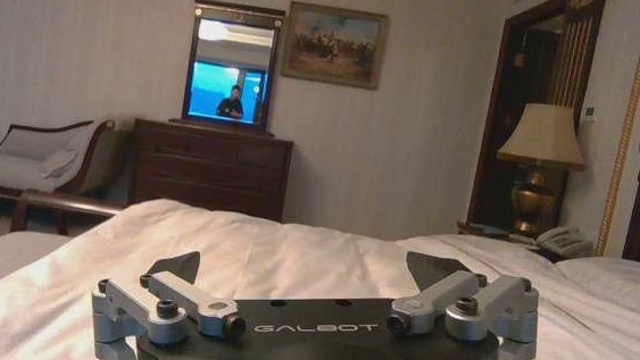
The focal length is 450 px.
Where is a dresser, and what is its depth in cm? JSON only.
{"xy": [201, 166], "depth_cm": 320.8}
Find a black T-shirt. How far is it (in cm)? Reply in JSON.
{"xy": [229, 106], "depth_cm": 362.0}
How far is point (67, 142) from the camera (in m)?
3.59
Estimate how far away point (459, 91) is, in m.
3.64
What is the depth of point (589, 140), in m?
2.39
